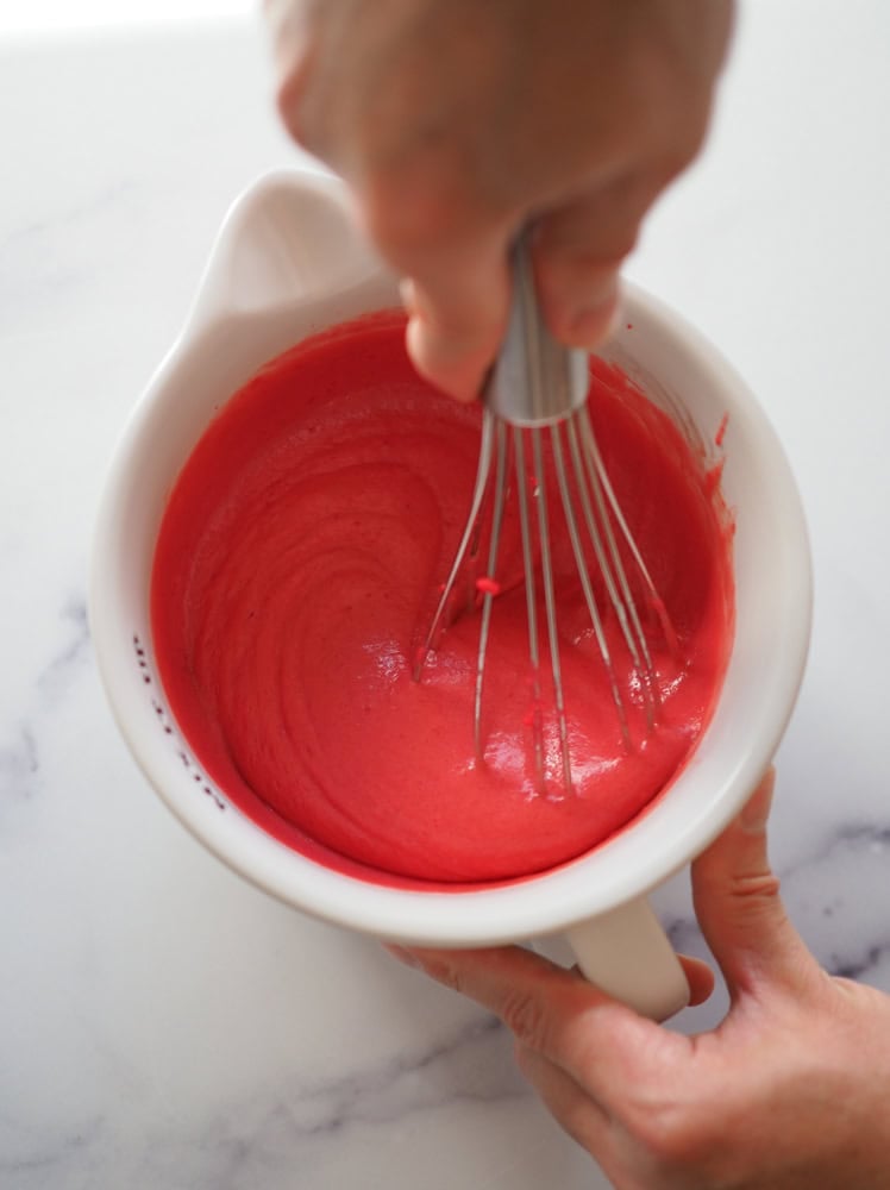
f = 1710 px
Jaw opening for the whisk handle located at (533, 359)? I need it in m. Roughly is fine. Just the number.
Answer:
0.02
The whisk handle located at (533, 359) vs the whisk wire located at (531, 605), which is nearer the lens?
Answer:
whisk handle
